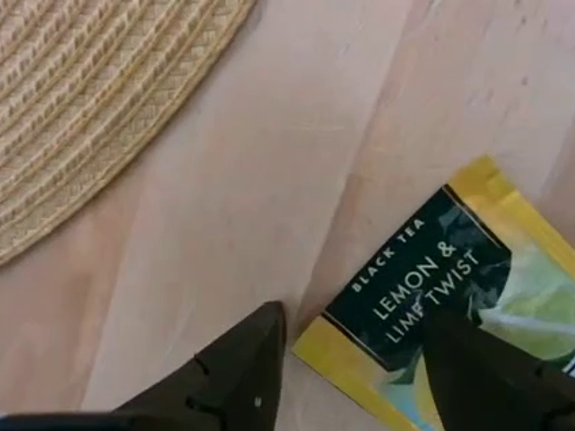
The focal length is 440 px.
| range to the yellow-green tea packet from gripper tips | 3cm |
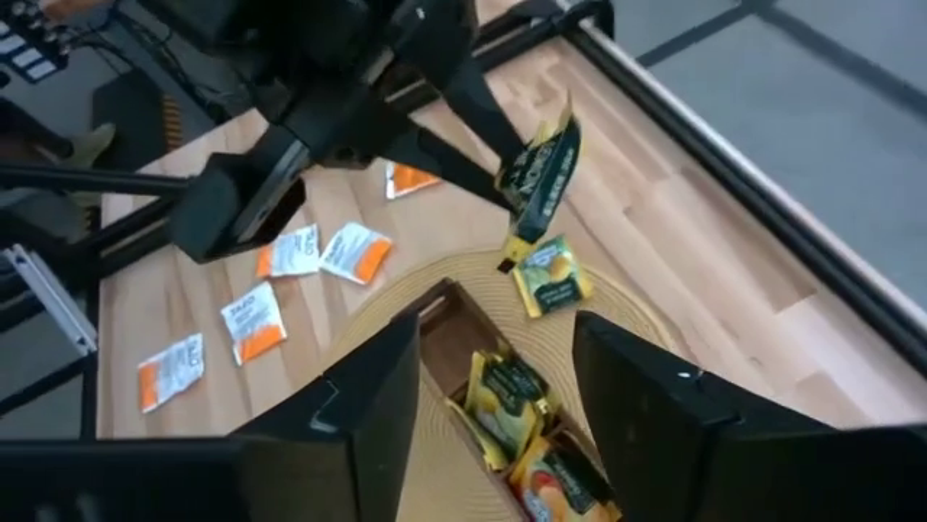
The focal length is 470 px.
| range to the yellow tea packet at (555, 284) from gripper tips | 37cm |
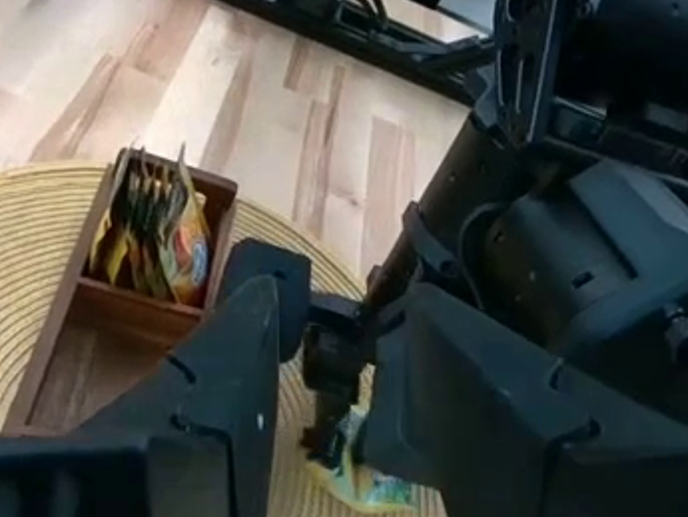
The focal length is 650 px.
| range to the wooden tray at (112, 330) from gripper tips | 26cm |
